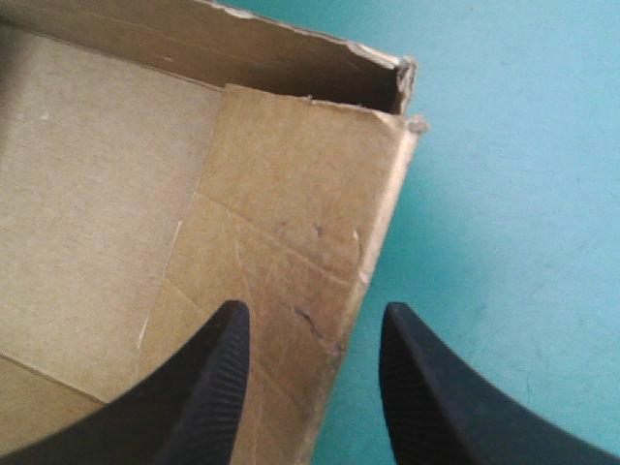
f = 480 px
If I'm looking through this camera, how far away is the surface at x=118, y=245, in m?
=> Roughly 0.248 m from the viewpoint.
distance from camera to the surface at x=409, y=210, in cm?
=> It's 22.1 cm away.
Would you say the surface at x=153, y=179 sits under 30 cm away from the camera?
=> Yes.
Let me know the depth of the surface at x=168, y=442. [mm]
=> Its depth is about 63 mm.
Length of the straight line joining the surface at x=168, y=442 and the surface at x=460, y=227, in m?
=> My estimate is 0.178 m.
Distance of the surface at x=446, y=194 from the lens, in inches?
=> About 8.6 in.
